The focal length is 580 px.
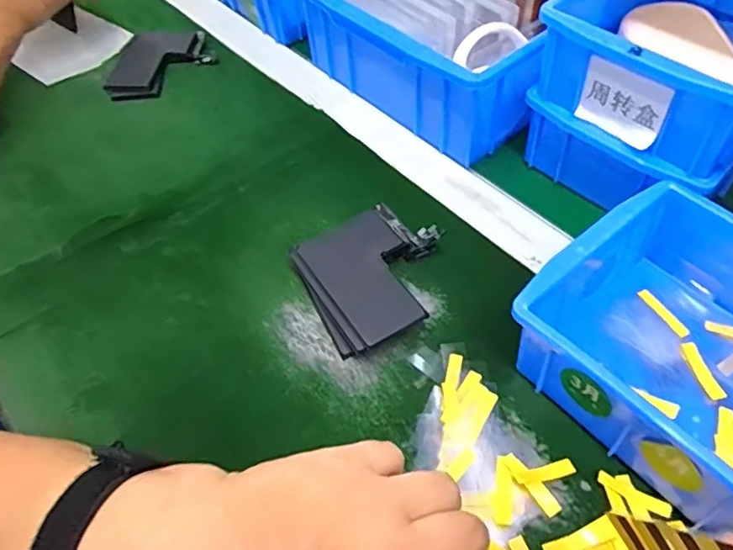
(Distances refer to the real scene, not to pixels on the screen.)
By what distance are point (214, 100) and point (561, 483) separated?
1.349ft

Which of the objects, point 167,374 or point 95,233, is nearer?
point 167,374

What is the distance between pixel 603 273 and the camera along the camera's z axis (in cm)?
33.8

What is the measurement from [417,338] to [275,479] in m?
0.15

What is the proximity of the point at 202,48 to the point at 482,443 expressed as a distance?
44.5 centimetres

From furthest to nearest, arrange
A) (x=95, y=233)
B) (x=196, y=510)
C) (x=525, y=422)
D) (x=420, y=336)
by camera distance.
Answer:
(x=95, y=233) → (x=420, y=336) → (x=525, y=422) → (x=196, y=510)

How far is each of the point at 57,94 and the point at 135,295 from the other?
273mm

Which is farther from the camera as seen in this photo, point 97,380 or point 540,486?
point 97,380

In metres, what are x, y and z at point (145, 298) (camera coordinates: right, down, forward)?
(-0.143, 0.015, 0.379)

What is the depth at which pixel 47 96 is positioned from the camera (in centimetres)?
53.3

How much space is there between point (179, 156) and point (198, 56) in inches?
5.47

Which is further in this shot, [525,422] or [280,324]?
[280,324]

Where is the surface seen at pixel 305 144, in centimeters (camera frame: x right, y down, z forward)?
(-4.8, -10.3, 46.1)

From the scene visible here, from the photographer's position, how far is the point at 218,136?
18.84 inches

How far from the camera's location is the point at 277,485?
20.8 cm

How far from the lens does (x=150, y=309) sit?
1.221 ft

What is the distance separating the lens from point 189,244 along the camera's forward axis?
0.41 metres

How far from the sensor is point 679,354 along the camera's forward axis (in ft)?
1.05

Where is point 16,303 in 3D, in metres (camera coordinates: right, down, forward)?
(-0.225, 0.018, 0.377)

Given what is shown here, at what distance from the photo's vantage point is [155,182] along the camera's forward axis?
17.45 inches

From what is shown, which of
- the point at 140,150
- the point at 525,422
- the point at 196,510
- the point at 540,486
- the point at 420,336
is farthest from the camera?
the point at 140,150

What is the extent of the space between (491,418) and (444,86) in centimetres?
22.7

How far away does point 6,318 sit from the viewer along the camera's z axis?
37.2cm
